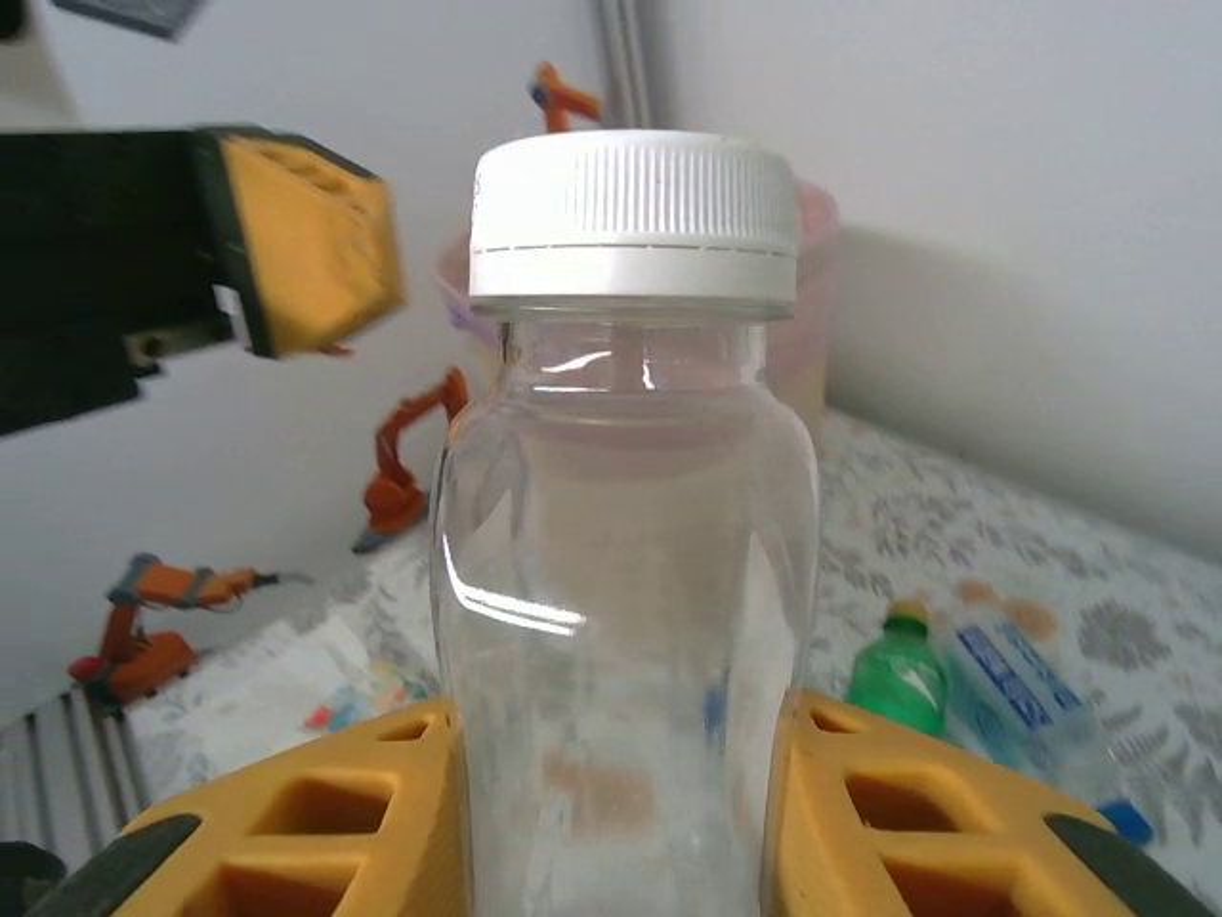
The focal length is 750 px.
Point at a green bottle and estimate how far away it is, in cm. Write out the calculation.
Location: (898, 682)
Endpoints: (860, 653), (943, 673)
Span in pixels = √((943 − 860)² + (673 − 653)²) = 85 px
True span ≈ 5.3 cm
Distance from the camera = focal length × true span ÷ span in pixels = 750 × 5.3 ÷ 85 = 46.8 cm
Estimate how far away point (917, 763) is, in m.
0.072
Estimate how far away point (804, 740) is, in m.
0.077
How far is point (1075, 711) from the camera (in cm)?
44.5
